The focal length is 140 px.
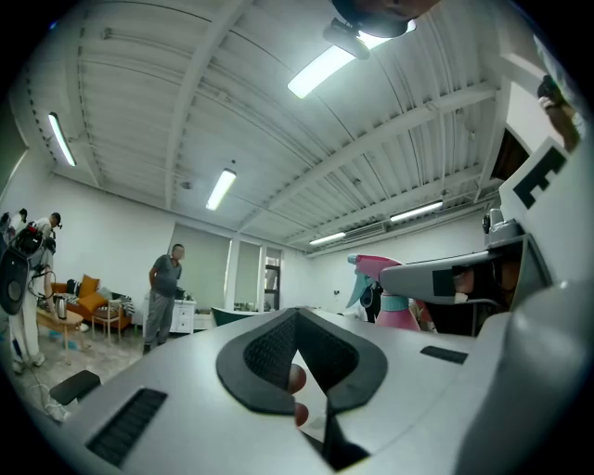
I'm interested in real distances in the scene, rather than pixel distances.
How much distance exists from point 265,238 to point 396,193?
12.152 feet

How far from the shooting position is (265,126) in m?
1.380

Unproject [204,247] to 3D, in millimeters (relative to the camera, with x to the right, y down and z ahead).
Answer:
(-2404, 215, 3255)

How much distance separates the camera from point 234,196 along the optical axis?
2.451 meters

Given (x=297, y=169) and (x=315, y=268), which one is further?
(x=315, y=268)

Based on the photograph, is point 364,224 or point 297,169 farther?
point 364,224

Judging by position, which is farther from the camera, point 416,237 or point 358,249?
point 358,249

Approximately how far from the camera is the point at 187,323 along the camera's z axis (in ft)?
6.743

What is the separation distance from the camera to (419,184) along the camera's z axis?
6.971 ft

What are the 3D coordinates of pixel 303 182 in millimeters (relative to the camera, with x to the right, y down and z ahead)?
(106, -898, 2120)

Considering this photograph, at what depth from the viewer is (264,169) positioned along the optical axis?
80.09 inches

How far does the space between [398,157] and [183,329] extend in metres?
4.778

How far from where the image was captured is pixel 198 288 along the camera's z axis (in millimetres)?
2899

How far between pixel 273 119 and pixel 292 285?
15.308ft

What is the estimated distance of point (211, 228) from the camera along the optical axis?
3428 mm

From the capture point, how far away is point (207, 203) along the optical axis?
224.0 cm

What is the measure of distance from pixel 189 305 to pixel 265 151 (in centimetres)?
306.2
